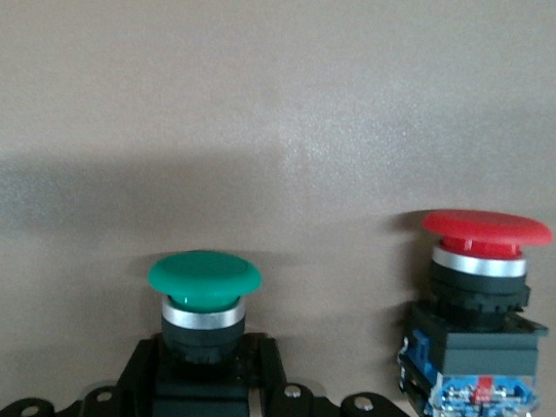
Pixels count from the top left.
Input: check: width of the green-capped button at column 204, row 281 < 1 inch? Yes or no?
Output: No
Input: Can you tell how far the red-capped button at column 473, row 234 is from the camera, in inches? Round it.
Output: 5
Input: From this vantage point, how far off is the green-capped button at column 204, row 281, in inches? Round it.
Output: 5
